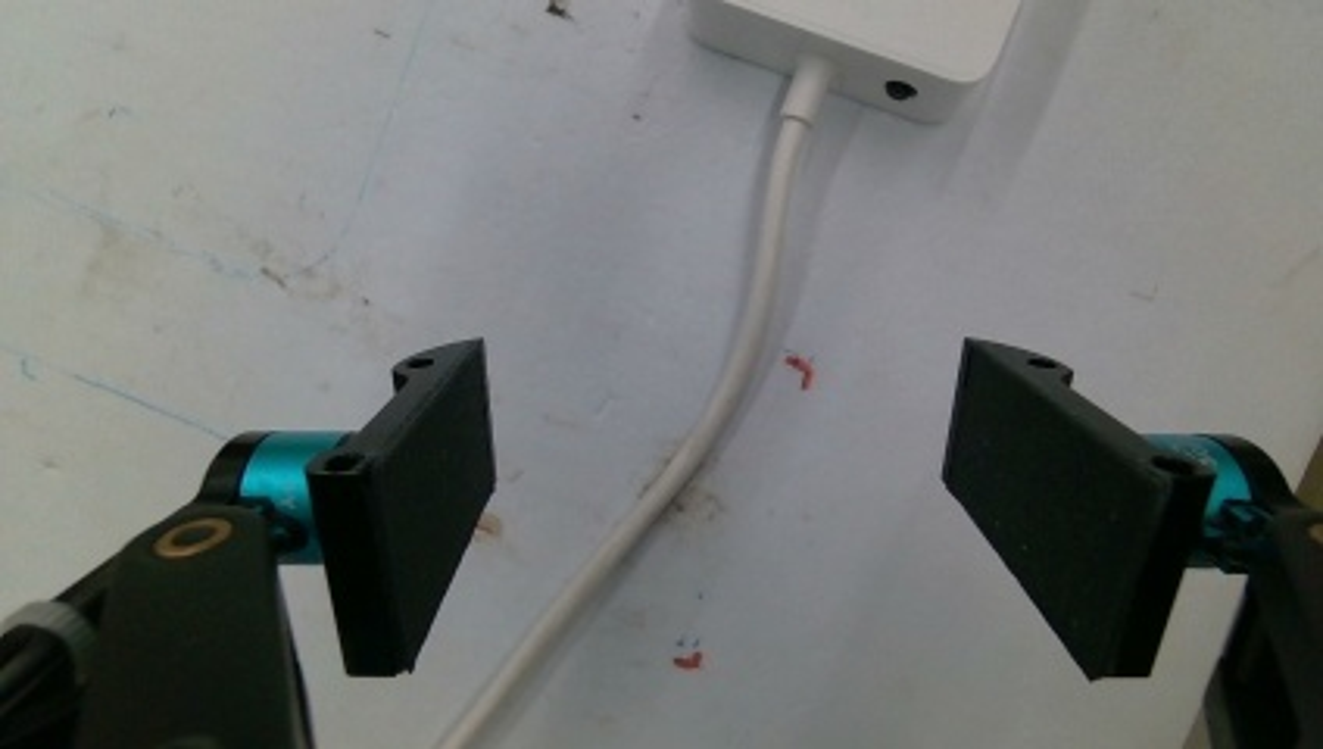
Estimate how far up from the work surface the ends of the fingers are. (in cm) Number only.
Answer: 9.8
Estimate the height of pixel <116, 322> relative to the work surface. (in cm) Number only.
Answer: 0.0
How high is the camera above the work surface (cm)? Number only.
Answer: 21.0
